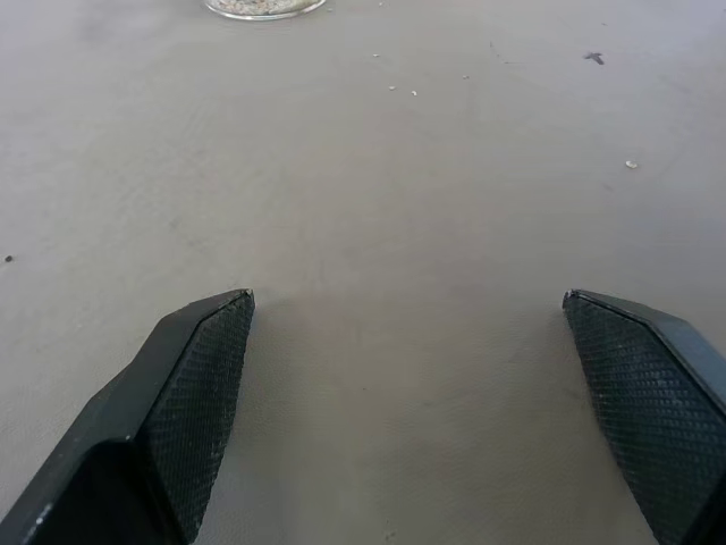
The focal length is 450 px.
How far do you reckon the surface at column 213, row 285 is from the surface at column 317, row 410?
They're about 4.1 centimeters apart.
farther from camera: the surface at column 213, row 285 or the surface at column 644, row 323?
The surface at column 213, row 285.
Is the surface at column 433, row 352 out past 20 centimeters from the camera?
No
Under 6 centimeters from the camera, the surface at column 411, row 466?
No
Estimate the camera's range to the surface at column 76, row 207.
12.5 centimeters.
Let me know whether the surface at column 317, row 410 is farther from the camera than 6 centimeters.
Yes
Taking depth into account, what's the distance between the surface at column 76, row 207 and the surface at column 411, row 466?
Roughly 11.3 centimeters.
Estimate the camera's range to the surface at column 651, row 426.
It's roughly 7.0 centimeters from the lens.
